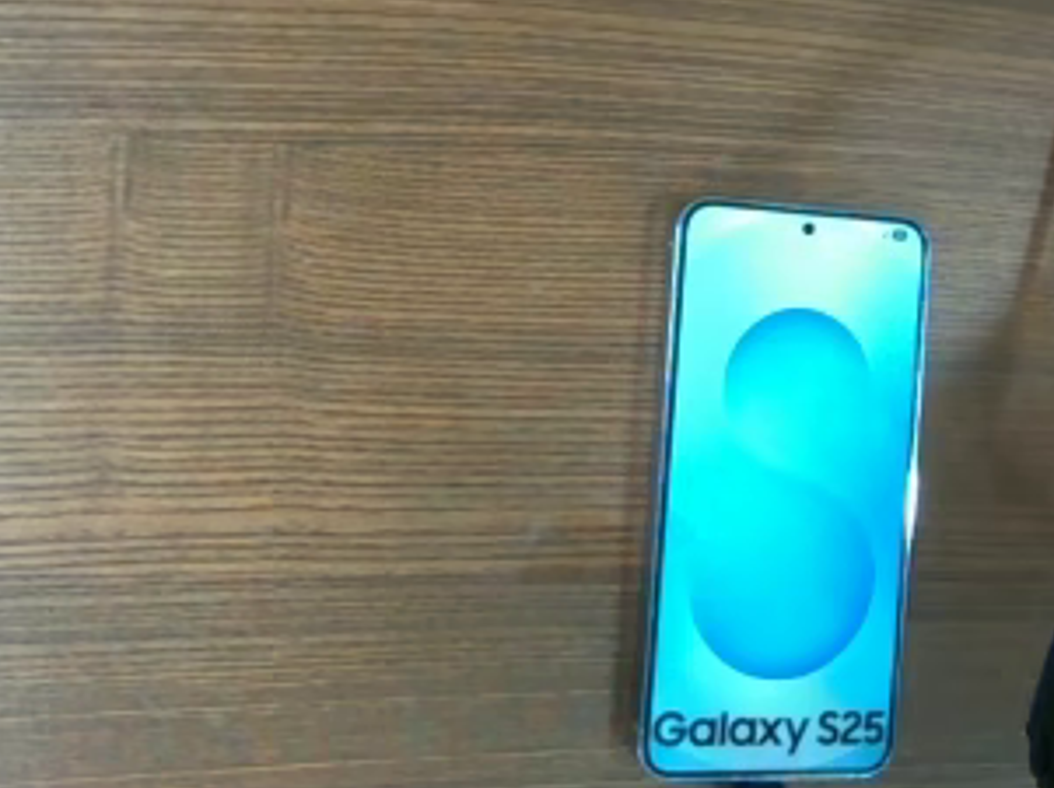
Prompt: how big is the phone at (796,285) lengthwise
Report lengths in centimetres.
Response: 14.4 centimetres.

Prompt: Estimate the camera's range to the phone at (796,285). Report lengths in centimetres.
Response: 29.1 centimetres.

